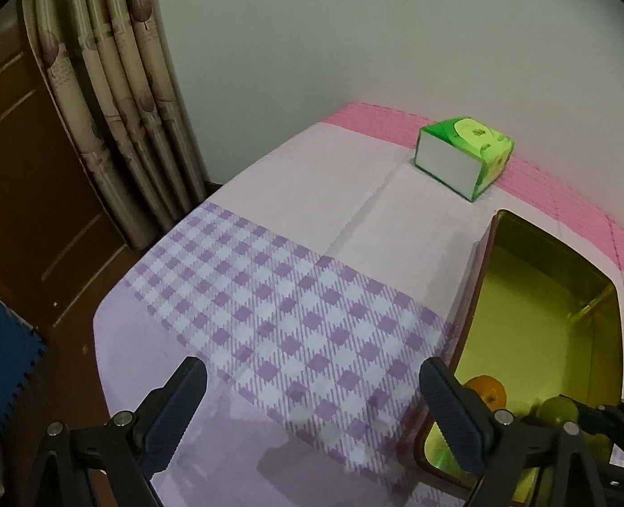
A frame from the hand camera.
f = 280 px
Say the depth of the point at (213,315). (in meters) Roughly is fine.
around 0.22 m
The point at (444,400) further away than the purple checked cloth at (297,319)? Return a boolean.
false
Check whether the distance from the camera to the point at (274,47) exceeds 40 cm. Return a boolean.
true
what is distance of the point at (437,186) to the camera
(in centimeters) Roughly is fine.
around 32 cm
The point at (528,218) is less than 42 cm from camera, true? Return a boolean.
true
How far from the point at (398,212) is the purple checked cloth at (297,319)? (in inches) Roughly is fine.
around 6 in
